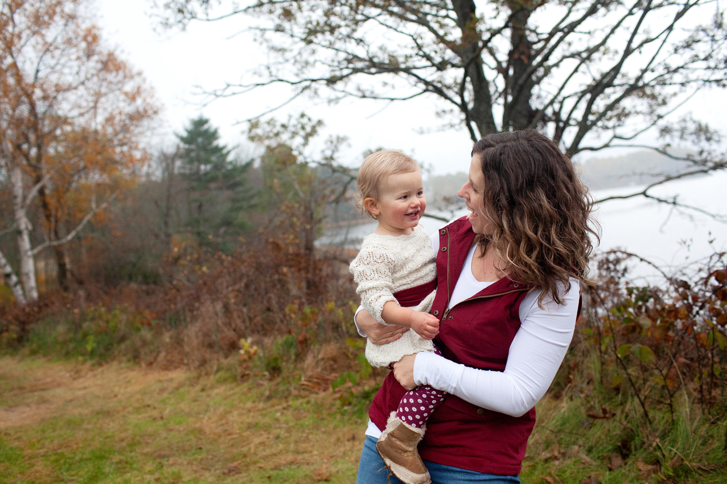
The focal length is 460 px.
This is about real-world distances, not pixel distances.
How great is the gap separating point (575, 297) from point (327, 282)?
212 inches

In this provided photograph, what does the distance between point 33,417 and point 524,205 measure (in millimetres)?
5861

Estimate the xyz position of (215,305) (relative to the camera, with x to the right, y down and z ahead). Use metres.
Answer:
(-2.17, 0.94, 6.70)

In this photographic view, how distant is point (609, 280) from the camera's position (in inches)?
149

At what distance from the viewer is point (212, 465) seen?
365 centimetres

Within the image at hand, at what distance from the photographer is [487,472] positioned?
4.32 ft

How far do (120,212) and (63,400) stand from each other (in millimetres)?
18038

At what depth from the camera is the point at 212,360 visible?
232 inches

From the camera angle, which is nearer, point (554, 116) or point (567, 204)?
point (567, 204)

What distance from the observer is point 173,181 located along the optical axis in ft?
73.4

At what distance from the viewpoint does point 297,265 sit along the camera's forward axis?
6.39m

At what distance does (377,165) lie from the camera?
1749 mm

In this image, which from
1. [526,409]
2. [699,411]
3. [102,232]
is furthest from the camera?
[102,232]

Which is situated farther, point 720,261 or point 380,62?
point 380,62

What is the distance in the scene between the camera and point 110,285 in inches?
691

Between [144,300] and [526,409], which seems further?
[144,300]

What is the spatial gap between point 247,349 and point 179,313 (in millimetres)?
2846

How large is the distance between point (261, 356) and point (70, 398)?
98.0 inches

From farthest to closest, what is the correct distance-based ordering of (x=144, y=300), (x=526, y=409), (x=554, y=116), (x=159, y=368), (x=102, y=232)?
(x=102, y=232)
(x=144, y=300)
(x=159, y=368)
(x=554, y=116)
(x=526, y=409)

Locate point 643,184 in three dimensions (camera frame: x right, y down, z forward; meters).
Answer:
(3.23, -0.67, 5.26)

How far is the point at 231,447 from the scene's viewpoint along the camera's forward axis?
3947 millimetres

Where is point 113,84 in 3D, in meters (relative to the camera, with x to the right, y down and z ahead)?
(-8.02, -5.06, 14.66)

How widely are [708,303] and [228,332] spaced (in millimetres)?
5160
